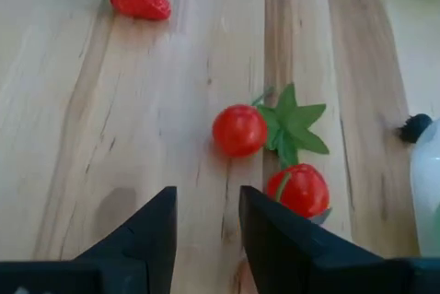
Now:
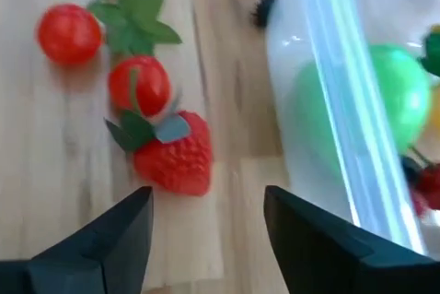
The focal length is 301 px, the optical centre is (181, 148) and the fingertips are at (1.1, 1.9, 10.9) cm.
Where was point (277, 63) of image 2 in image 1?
[423, 181]
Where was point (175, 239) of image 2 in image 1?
out of view
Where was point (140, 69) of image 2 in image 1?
[305, 177]
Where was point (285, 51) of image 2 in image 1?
[434, 169]
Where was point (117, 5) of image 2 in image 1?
[274, 109]
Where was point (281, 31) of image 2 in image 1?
[431, 150]
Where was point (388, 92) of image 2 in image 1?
out of view
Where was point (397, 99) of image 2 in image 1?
out of view
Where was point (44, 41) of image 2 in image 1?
[220, 136]
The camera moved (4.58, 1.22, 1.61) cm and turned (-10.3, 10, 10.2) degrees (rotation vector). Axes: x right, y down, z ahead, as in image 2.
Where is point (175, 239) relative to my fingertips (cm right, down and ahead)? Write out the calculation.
Match in image 1: out of view, so can't triangulate
Estimated depth ≈ 12.6 cm
Right of the camera = (x − centre x) × depth / focal length = (175 − 181) × 12.6 / 301 = -0.3 cm
Down from the camera = (y − centre y) × depth / focal length = (239 − 148) × 12.6 / 301 = 3.8 cm
Offset = (right, down, depth) − fingertips = (-0.3, 3.8, 12.6) − (1.1, 1.9, 10.9) = (-1.4, 1.9, 1.7) cm
Between the fingers? no
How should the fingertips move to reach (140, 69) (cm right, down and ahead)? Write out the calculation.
Match in image 1: (305, 177)
Lens distortion: small
Without the rotation = (305, 177) rotated by (10.3, -10, -10.2) degrees = (246, 106)
Disparity in x = 246 − 140 = 106 px
Pixels from centre = 246 − 181 = 65 px
Depth = (focal length × move right − pixels from centre × move ahead) / disparity = (301 × 4.58 − 65 × 1.61) / 106 = (1378.58 − 104.65) / 106 = 1273.93 / 106 = 12.0 cm
Right of the camera = (x − centre x) × depth / focal length = (140 − 181) × 12.0 / 301 = -1.6 cm
Down from the camera = (y − centre y) × depth / focal length = (69 − 148) × 12.0 / 301 = -3.1 cm
Offset = (right, down, depth) − fingertips = (-1.6, -3.1, 12.0) − (1.1, 1.9, 10.9) = (-2.7, -5.0, 1.1) cm
Between the fingers? no
